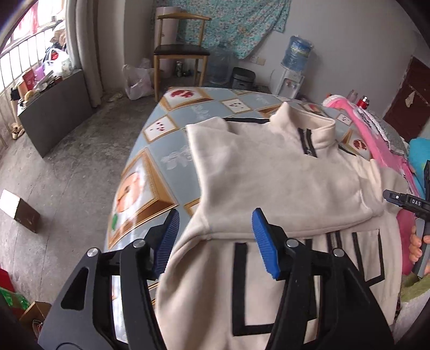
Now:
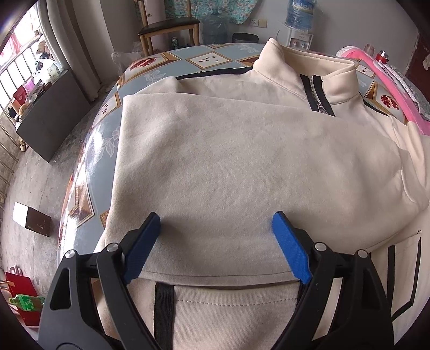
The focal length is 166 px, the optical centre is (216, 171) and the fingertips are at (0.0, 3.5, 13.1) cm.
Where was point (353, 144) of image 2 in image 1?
[327, 174]
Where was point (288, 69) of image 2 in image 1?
[292, 125]
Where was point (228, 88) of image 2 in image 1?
[256, 133]
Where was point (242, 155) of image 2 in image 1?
[271, 175]
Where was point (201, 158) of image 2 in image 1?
[251, 175]
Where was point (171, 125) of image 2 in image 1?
[230, 153]
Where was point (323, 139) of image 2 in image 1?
[310, 171]
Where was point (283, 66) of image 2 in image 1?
[290, 123]
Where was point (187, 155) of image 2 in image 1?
[244, 172]
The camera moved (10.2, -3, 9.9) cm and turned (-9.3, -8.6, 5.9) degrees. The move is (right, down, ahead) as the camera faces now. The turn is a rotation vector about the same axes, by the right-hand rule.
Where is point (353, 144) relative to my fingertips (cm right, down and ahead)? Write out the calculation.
Same point in image 1: (327, 174)
Lens distortion: too large to triangulate
Depth ≈ 15.0 cm
Right of the camera ≈ 16.8 cm
Down from the camera ≈ -3.4 cm
Offset = (right, down, depth) - fingertips = (16.8, -3.4, 15.0) - (0.0, 3.5, 13.1) = (16.8, -6.9, 1.9) cm
Between the fingers? no
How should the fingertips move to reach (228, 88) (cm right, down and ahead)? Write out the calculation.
Same point in image 1: (256, 133)
Lens distortion: small
Corrected for the turn = (256, 133) rotated by (9.3, 8.6, -5.9) degrees = (281, 95)
Parallax in x = 281 - 228 = 53 px
Pixels from centre = 281 - 216 = 65 px
Depth = (focal length · move right - pixels from centre · move ahead) / parallax = (166 · 10.2 - 65 · 9.9) / 53 = (1693.2 - 643.5) / 53 = 1049.7 / 53 = 19.8 cm
Right of the camera ≈ 1.6 cm
Down from the camera ≈ -10.9 cm
Offset = (right, down, depth) - fingertips = (1.6, -10.9, 19.8) - (0.0, 3.5, 13.1) = (1.6, -14.4, 6.7) cm
Between the fingers? no
